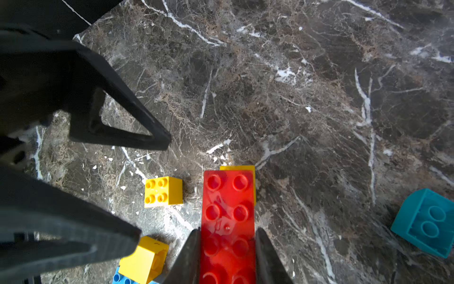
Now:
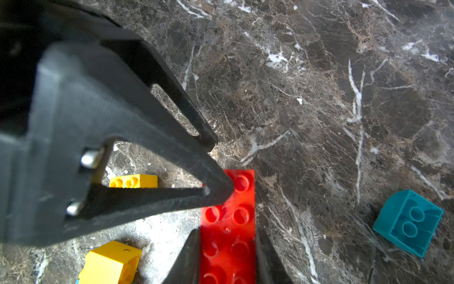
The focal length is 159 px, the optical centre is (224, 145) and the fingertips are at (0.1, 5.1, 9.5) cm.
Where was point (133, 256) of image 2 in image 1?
[162, 249]
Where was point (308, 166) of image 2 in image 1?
[319, 168]
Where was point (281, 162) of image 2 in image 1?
[292, 165]
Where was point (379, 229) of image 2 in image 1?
[397, 229]
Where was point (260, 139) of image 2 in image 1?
[272, 145]
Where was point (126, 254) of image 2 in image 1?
[156, 247]
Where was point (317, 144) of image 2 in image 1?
[327, 148]
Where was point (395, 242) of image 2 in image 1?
[417, 243]
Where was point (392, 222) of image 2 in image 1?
[409, 221]
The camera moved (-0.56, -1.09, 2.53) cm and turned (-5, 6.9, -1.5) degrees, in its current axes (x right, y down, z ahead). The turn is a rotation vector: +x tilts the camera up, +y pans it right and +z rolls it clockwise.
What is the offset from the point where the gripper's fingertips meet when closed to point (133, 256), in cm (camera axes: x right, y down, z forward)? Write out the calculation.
Same point in image 1: (162, 249)
Lens distortion: small
With the camera's turn undone = (162, 249) rotated by (5, -6.9, 1.5) degrees = (140, 233)
Disparity in y = 233 - 256 = -23 px
Pixels from centre = 233 - 145 = 88 px
Depth = (focal length * move down - pixels from centre * move ahead) / disparity = (159 * (-1.09) - 88 * 2.53) / (-23) = (-173.31 - 222.64) / (-23) = -395.95 / (-23) = 17.2 cm
Right of the camera ~ -9.8 cm
Down from the camera ~ 11.2 cm
Offset = (right, down, depth) - fingertips = (-9.8, 11.2, 17.2) - (0.1, 5.1, 9.5) = (-9.9, 6.1, 7.7) cm
Between the fingers? no
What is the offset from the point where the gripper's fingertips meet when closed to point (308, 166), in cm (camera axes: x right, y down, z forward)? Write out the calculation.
Same point in image 1: (319, 168)
Lens distortion: small
With the camera's turn undone = (319, 168) rotated by (5, -6.9, 1.5) degrees = (294, 155)
Disparity in x = 294 - 308 = -14 px
Pixels from centre = 294 - 224 = 70 px
Depth = (focal length * move right - pixels from centre * move ahead) / disparity = (159 * (-0.56) - 70 * 2.53) / (-14) = (-89.04 - 177.1) / (-14) = -266.14 / (-14) = 19.0 cm
Right of the camera ~ 10.0 cm
Down from the camera ~ 2.2 cm
Offset = (right, down, depth) - fingertips = (10.0, 2.2, 19.0) - (0.1, 5.1, 9.5) = (9.9, -2.9, 9.5) cm
Between the fingers? no
